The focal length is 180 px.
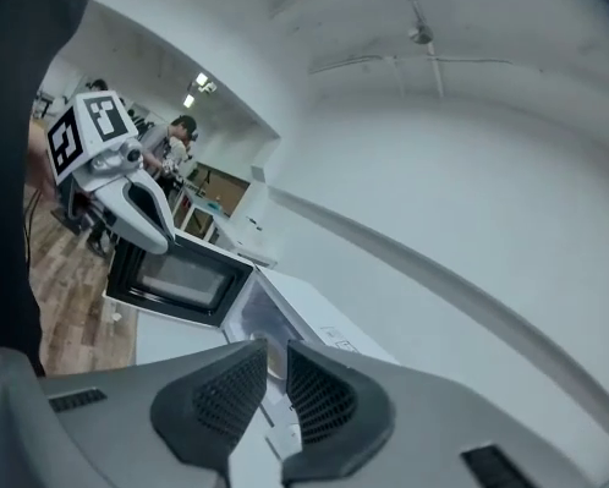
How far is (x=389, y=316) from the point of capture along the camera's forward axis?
1.25 meters

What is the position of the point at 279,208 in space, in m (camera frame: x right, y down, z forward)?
(-0.323, -0.467, 2.383)

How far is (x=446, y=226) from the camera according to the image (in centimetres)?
109.4

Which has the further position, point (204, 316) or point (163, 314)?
point (204, 316)

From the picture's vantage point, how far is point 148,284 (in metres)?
0.37

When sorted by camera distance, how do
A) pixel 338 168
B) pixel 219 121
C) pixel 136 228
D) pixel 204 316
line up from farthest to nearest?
pixel 219 121 > pixel 338 168 > pixel 204 316 > pixel 136 228

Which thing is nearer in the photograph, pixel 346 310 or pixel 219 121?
pixel 346 310

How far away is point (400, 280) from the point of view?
4.245 feet

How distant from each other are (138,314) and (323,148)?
2232 mm

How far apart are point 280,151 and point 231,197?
137.0cm

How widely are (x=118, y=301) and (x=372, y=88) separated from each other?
2.91m

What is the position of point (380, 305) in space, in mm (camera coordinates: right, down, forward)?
(577, 450, 1311)

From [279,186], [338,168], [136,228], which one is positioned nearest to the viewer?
[136,228]

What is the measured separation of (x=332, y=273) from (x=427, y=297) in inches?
31.05

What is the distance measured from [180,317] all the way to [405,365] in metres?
1.36

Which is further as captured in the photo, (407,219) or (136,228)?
(407,219)

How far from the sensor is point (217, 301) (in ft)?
1.63

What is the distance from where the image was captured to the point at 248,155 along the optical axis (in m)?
3.19

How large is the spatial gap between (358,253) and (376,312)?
0.50 meters

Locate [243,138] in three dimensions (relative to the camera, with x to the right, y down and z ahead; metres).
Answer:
(-1.321, -2.412, 3.759)

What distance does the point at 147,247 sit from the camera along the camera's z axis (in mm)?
165

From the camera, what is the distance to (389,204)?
138.9 cm

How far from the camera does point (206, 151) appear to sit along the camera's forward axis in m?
5.04
